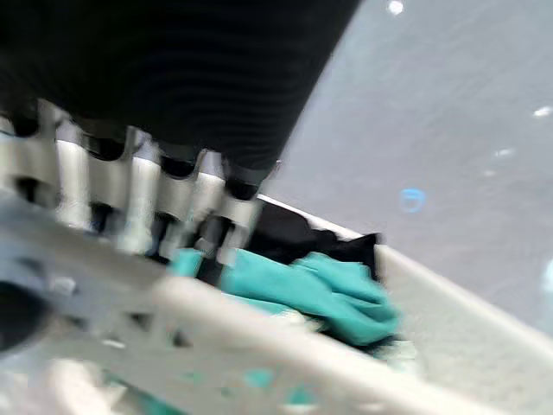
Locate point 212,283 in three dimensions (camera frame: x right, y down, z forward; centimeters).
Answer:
(-1.8, 2.2, 9.6)

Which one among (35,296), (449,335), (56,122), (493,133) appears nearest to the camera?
(56,122)

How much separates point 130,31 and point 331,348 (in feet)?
0.31

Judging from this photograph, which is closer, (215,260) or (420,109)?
(215,260)

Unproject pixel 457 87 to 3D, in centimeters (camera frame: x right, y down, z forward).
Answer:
(35.2, -24.2, 49.7)

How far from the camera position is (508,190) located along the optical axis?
0.49 meters

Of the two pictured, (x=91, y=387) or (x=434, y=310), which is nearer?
(x=91, y=387)

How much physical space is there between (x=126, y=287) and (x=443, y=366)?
0.18m

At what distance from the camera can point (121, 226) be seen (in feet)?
0.27

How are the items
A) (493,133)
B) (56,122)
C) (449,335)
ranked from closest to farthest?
(56,122)
(449,335)
(493,133)

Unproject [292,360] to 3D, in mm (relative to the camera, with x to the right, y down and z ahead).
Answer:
(9, 44, 86)

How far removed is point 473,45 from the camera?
0.48m

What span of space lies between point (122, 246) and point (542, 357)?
21.1cm

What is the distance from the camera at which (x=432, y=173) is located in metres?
0.53

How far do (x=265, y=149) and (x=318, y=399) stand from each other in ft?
0.26

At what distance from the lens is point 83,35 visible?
0.05m

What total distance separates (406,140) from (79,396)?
60.2 cm

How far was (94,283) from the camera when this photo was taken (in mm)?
88

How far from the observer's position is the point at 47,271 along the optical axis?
0.09 m

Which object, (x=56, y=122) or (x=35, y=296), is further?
(x=35, y=296)

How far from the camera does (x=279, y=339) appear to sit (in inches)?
3.38

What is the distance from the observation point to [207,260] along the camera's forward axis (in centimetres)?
8.9
